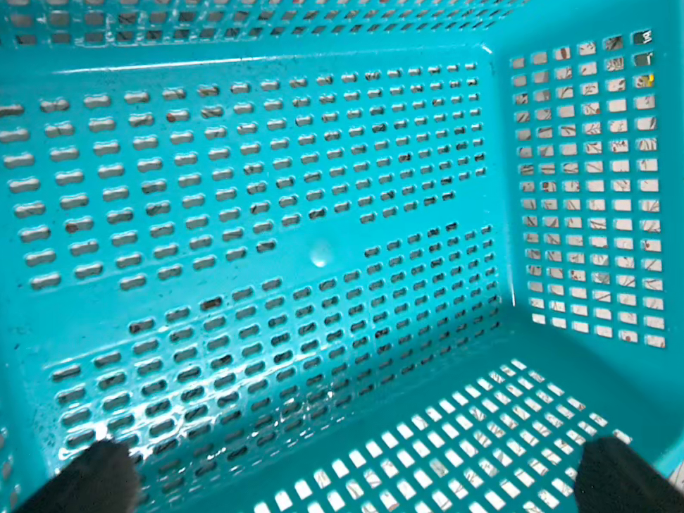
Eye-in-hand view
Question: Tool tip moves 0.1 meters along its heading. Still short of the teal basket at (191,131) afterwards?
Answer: yes

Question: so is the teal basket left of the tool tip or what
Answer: yes

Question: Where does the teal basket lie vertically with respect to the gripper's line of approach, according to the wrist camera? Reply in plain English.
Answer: You need 0.014 meters up.

